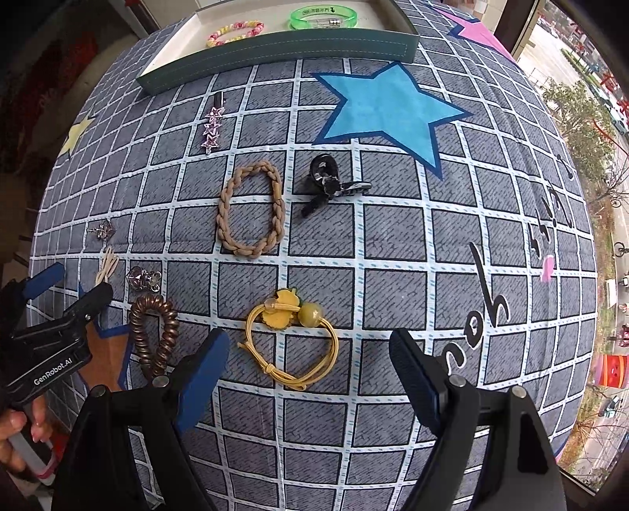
Query: Compared with the point at (x=313, y=156), is the point at (x=173, y=96) farther from the camera? Write 1 for yes and 0 for no.
Result: 1
Query: Hey, which is nearer the camera, the checked tablecloth at (x=392, y=251) or the point at (x=161, y=142)?
Result: the checked tablecloth at (x=392, y=251)
Query: Need depth of the point at (x=296, y=214) from the camera.
Result: 142 millimetres
Query: From this vantage point, how far off is the point at (x=330, y=118)?
Result: 149 millimetres
Query: Estimate the distance from the camera to the point at (x=506, y=290).
Result: 120 millimetres
Query: Estimate the distance from the camera to the point at (x=366, y=372).
Result: 125 millimetres
